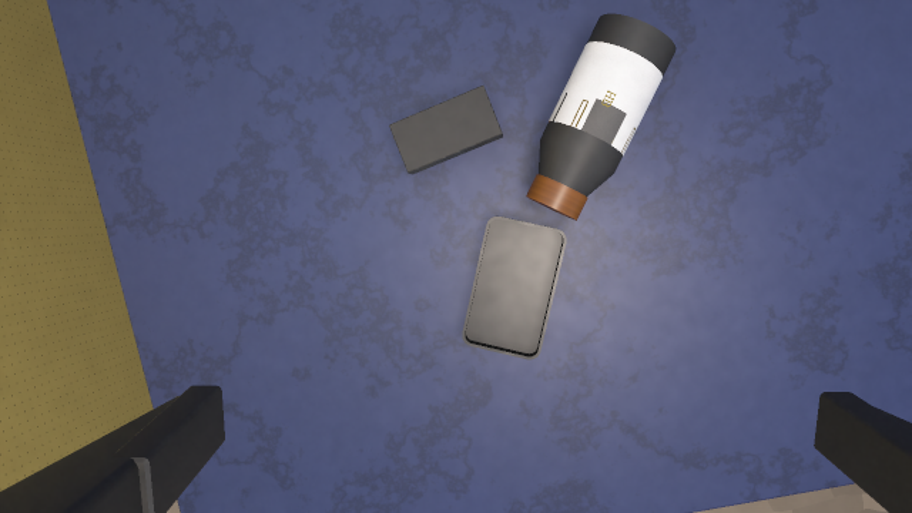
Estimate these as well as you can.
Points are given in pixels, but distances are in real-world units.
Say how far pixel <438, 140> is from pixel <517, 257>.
0.08 metres
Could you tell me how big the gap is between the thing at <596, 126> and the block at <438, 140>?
0.02 metres
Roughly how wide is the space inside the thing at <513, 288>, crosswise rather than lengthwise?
0.04 metres
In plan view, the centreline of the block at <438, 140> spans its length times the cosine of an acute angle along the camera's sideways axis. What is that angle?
22 deg
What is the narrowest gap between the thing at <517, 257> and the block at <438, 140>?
0.04 metres
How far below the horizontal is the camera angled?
84 deg
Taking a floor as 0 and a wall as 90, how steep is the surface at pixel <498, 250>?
0 deg
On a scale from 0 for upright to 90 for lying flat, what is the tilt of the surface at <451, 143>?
90 deg
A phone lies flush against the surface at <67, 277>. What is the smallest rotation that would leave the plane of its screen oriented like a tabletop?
90 deg
